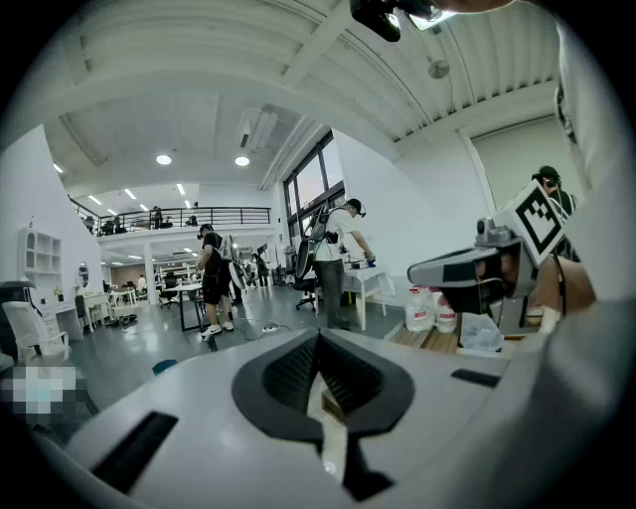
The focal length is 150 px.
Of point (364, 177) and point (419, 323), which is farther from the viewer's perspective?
point (364, 177)

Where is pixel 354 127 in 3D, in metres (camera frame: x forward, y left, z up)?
(1.481, -0.456, 1.538)

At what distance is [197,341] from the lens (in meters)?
1.651

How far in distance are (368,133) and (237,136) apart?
16.379 feet

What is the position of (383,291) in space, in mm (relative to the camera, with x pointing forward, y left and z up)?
(2047, -964, -549)

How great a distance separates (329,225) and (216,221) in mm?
6094

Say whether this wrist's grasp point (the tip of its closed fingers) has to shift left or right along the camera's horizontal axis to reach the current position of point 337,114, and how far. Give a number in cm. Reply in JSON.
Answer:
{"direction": "right", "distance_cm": 21.4}

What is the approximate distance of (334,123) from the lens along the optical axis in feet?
4.514

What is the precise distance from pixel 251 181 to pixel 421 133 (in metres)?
6.888

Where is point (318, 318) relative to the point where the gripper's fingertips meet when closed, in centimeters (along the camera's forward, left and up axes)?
(224.2, -2.1, -100.7)

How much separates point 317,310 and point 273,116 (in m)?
5.417

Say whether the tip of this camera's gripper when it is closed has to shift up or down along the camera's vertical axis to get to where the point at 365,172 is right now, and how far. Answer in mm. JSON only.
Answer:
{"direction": "up", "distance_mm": 1682}

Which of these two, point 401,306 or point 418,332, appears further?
point 401,306

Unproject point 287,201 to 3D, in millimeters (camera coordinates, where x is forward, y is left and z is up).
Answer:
(6159, 1241, 2260)

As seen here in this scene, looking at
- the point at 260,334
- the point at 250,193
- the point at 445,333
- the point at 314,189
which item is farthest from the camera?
the point at 250,193

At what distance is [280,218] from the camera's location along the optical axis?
6.112 metres

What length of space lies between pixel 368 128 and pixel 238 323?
3.638 metres

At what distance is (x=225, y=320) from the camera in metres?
2.133

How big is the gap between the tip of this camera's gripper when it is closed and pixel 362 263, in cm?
188.4

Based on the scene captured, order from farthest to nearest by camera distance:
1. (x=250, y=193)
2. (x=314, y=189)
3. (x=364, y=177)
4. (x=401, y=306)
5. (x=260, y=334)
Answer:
1. (x=250, y=193)
2. (x=314, y=189)
3. (x=364, y=177)
4. (x=401, y=306)
5. (x=260, y=334)

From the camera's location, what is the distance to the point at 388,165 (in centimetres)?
228.8

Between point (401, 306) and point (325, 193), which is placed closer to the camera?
point (401, 306)

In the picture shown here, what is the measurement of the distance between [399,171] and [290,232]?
4782 mm

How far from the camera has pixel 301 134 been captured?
4068 mm

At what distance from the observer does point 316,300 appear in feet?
8.616

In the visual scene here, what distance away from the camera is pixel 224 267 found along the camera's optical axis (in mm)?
1995

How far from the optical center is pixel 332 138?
3.724 metres
